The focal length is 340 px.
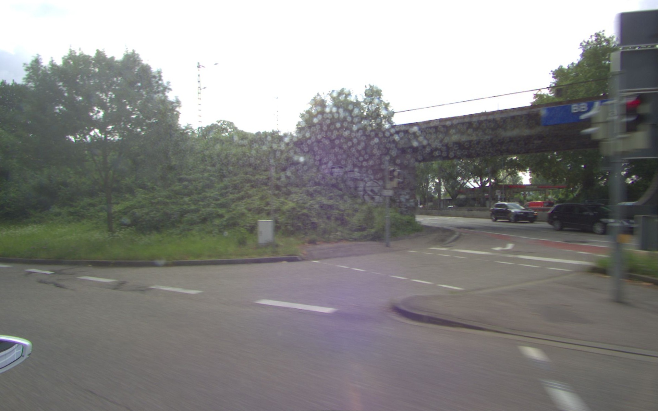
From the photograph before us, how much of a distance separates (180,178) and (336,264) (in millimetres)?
15144

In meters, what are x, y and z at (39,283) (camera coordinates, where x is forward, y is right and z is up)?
(7.84, -6.75, -1.61)

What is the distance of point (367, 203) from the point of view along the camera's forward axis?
23248 millimetres

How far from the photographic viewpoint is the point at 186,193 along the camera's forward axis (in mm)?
20125

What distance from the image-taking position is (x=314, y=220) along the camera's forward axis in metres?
17.3

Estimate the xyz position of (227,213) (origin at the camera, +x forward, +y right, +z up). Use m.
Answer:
(16.58, -5.01, -0.11)

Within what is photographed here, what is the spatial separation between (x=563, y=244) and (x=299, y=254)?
11092 mm

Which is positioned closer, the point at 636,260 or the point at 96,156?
the point at 636,260

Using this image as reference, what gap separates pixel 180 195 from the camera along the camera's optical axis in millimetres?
20581

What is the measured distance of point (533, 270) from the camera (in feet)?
27.5

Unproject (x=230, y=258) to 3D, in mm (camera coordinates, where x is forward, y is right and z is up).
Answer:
(11117, -3281, -1468)

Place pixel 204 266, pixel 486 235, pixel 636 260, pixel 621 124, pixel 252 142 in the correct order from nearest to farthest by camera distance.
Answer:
pixel 621 124
pixel 636 260
pixel 204 266
pixel 486 235
pixel 252 142

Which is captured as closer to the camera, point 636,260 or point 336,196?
point 636,260

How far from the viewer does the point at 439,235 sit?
17090 millimetres

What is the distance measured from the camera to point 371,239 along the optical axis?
53.2ft

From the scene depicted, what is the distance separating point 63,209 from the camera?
81.3 feet

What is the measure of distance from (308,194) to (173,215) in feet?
24.8

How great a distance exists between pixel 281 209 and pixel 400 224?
7291mm

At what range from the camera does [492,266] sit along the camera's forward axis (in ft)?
30.1

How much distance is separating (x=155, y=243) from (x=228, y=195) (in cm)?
654

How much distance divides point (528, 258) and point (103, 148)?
1698cm

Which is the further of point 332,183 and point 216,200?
point 332,183

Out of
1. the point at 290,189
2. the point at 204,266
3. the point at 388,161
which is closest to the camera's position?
the point at 204,266
